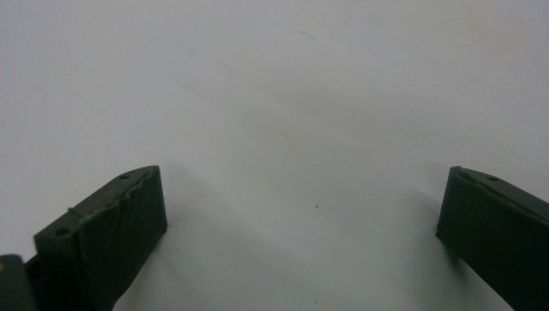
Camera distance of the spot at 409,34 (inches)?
Somewhere near 5.8 in.
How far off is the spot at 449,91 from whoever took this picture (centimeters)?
Roughly 13.4 cm from the viewpoint.
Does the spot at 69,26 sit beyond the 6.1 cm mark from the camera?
Yes
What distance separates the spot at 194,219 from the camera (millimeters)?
It's roughly 112 mm from the lens.
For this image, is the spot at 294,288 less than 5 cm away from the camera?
No
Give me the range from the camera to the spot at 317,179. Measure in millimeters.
About 118 mm from the camera.
